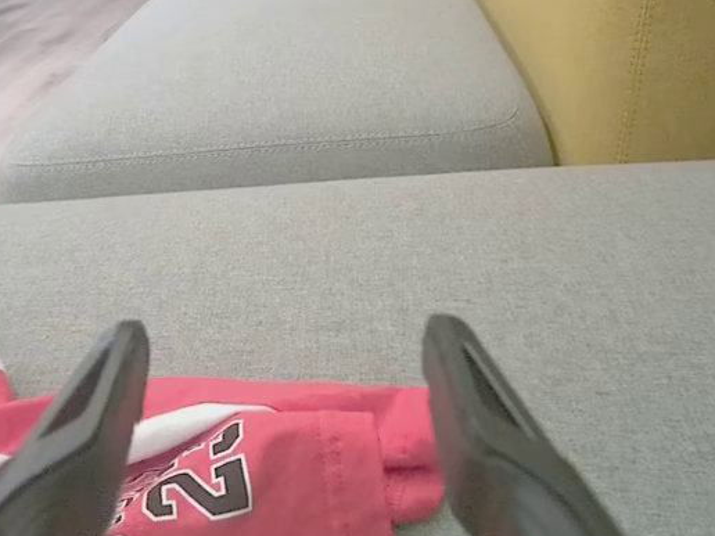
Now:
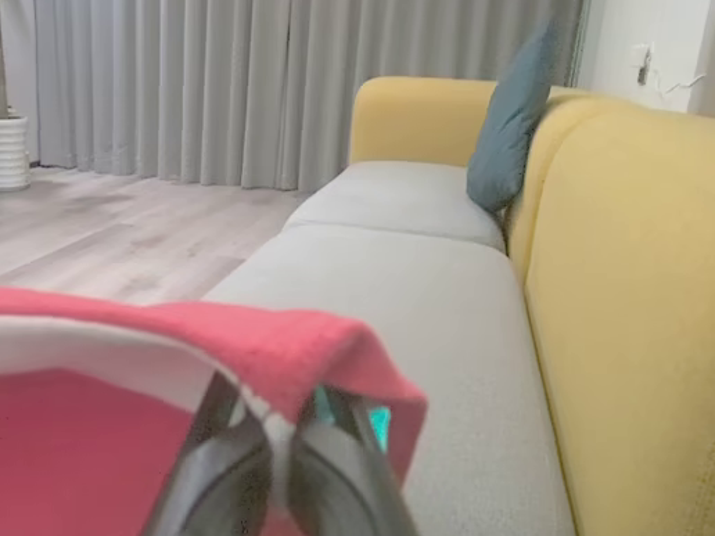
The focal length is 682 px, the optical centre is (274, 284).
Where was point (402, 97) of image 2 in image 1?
out of view
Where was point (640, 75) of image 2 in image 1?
out of view
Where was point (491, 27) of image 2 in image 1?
out of view
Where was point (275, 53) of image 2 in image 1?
out of view
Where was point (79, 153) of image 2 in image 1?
out of view
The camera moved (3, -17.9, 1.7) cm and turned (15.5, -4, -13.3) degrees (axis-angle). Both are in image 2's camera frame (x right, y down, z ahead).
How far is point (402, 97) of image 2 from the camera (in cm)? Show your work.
Match in image 1: out of view, so can't triangulate
Depth by eye ≈ 282.4 cm
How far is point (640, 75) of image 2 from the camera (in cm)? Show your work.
Match in image 1: out of view, so can't triangulate
Depth by eye ≈ 206.4 cm
